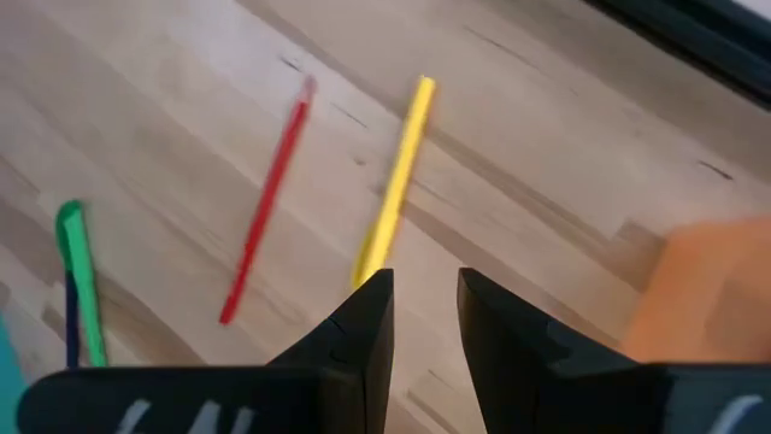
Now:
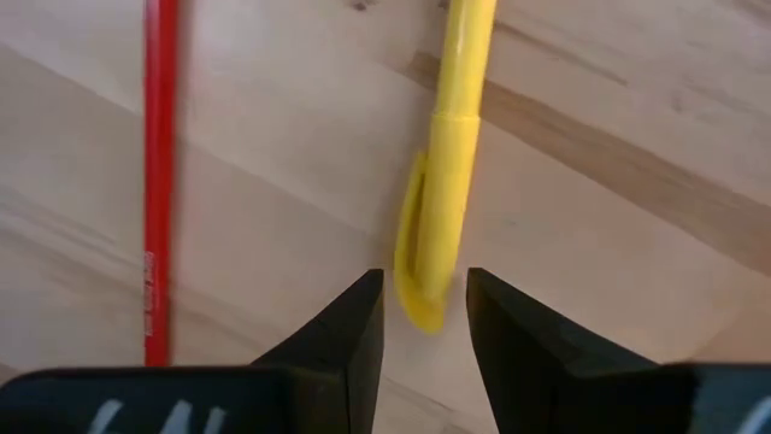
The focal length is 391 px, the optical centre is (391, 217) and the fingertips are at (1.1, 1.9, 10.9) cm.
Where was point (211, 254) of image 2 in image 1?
[272, 259]
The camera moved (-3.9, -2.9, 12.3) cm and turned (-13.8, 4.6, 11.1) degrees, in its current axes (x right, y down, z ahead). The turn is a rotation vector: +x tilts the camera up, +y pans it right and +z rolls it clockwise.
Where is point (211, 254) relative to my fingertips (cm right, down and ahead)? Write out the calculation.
In image 1: (272, 259)
Lens distortion: small
Without the rotation = (272, 259) rotated by (13.8, -4.6, -11.1) degrees = (239, 191)
Disparity in y = 191 - 254 = -63 px
Pixels from centre = 191 - 217 = -26 px
Depth = (focal length · move down - pixels from centre · move ahead) / disparity = (391 · (-2.9) - (-26) · 12.3) / (-63) = (-1133.9 - (-319.8)) / (-63) = -814.1 / (-63) = 12.9 cm
Right of the camera = (x - centre x) · depth / focal length = (211 - 391) · 12.9 / 391 = -5.9 cm
Down from the camera = (y - centre y) · depth / focal length = (254 - 217) · 12.9 / 391 = 1.2 cm
Offset = (right, down, depth) - fingertips = (-5.9, 1.2, 12.9) - (1.1, 1.9, 10.9) = (-7.0, -0.7, 2.0) cm
Between the fingers? no
